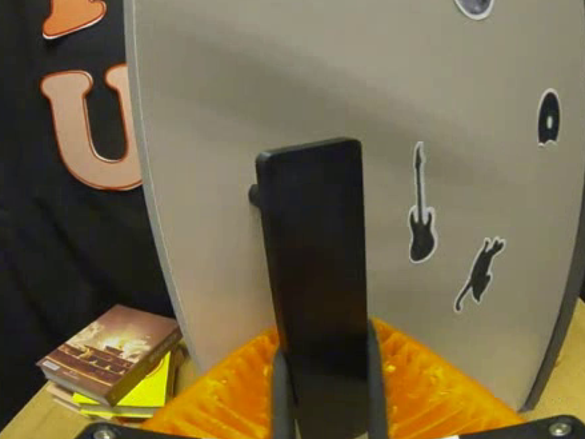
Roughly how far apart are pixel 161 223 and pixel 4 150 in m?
0.81

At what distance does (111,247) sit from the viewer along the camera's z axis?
0.77 m

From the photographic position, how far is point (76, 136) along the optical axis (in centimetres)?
69.4

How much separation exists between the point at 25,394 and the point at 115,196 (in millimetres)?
614

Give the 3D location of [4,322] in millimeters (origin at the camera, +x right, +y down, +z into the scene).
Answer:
(-622, 284, 774)

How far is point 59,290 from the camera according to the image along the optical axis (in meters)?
0.81

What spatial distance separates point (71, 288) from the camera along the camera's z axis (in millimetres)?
806

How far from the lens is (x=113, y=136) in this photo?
68.3 cm

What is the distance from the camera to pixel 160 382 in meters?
0.51

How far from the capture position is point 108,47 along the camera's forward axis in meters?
0.63

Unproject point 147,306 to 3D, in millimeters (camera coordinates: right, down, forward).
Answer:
(-282, 201, 808)

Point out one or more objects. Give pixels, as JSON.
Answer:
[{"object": "door handle", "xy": [311, 276]}, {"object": "cabinet door", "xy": [324, 24]}]

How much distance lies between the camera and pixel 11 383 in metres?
0.78

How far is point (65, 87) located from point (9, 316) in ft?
1.85
